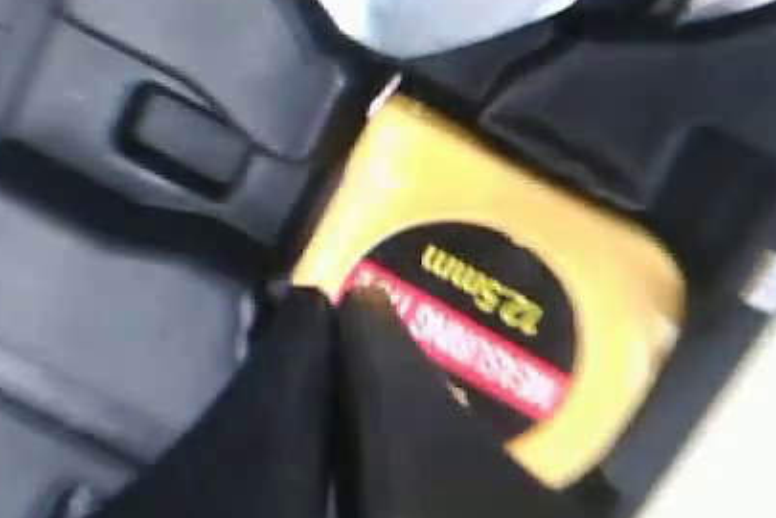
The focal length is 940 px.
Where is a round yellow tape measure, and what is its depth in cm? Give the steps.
Pixel: (545, 306)
Endpoints: (328, 206), (649, 387)
Span in pixels = sqrt((649 - 328)**2 + (387 - 206)**2) = 369 px
Physical span ~ 5.9 cm
Depth = focal length * physical span / span in pixels = 940 * 5.9 / 369 = 15.0 cm
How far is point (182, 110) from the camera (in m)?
0.183
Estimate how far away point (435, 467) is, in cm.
7.5
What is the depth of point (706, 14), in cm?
14.3
